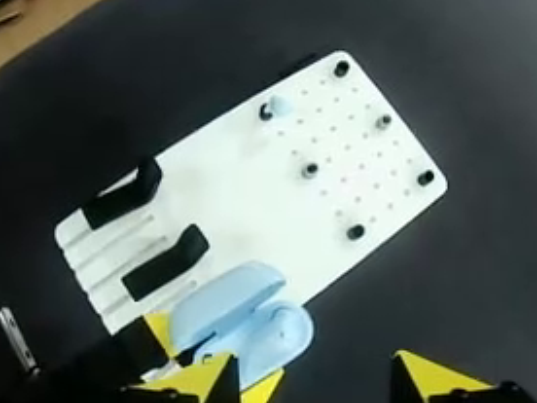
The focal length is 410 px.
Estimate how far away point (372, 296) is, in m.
0.323
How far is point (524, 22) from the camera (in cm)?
44.3
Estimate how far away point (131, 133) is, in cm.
30.8
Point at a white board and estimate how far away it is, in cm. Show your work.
Location: (232, 180)
Endpoints: (200, 131), (306, 301)
Size in the image = √((306 - 200)² + (301 - 131)²) = 200 px
Real size ≈ 15.8 cm
Depth = focal length × real size / size in the image = 410 × 15.8 / 200 = 32.4 cm
